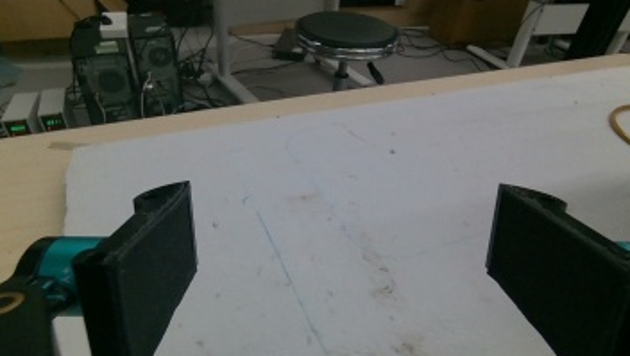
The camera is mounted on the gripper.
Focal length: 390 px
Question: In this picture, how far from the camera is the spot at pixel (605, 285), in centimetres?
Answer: Approximately 6.4 centimeters

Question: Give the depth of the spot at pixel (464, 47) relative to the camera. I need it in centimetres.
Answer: Approximately 253.8 centimeters

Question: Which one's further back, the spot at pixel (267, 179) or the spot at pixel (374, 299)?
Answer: The spot at pixel (267, 179)

